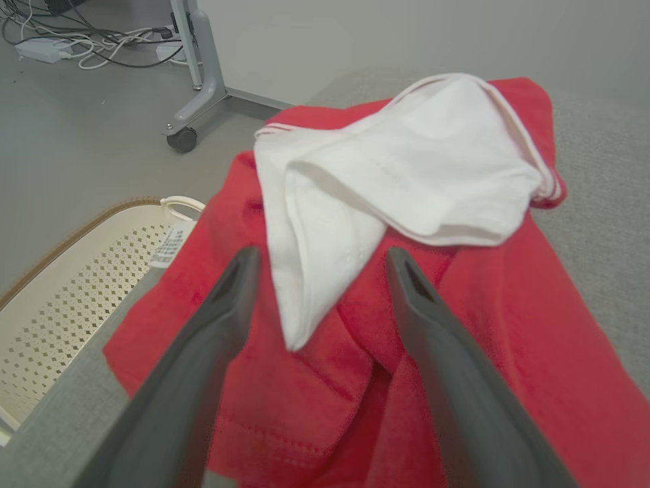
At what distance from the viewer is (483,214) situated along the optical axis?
0.345 ft

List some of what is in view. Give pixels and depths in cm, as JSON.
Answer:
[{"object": "garment", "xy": [495, 326], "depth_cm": 9.1}, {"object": "grey caster leg", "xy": [196, 104], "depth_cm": 80.6}, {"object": "cream perforated basket", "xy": [56, 297], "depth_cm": 42.7}]

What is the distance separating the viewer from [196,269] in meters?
0.136

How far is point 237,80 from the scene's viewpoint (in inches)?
30.87

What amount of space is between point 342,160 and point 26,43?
160.9 cm

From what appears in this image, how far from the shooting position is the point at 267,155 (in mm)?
123

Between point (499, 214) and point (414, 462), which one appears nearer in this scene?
point (414, 462)

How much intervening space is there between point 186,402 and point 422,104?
0.117m

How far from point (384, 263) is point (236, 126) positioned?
838mm

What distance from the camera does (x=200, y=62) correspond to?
2.761 feet

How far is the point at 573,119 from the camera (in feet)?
0.757

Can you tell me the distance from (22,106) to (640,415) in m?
1.369

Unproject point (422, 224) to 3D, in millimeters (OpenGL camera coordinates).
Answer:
(31, 6, -105)

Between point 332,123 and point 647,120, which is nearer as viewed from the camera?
point 332,123

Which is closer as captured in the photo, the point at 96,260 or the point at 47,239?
the point at 96,260

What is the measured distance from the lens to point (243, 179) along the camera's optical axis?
0.131 m

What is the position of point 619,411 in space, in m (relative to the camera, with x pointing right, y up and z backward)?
(0.089, -0.050, -0.095)

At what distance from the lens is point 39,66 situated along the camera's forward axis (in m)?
1.068
